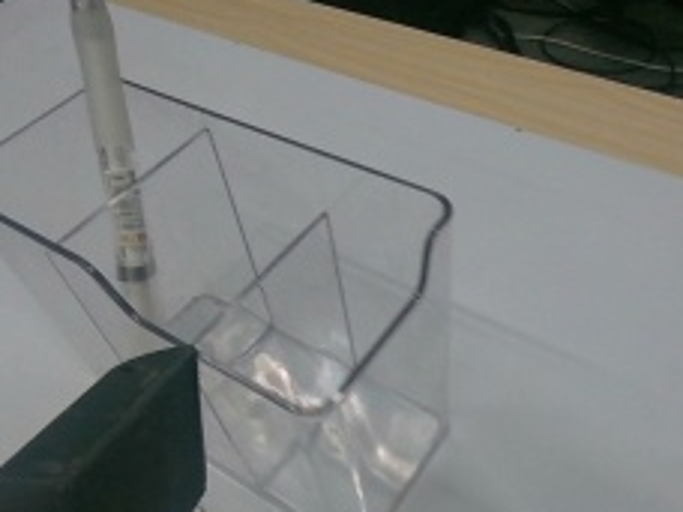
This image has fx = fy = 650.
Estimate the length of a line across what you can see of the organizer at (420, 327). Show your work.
Real size: about 16.5 cm
Edge pixels: (25, 123), (448, 412)
Apparent size = sqrt((448 - 25)^2 + (412 - 123)^2) = 512 px
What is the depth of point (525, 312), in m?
0.273
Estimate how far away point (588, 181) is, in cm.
32.0
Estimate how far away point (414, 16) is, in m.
1.540
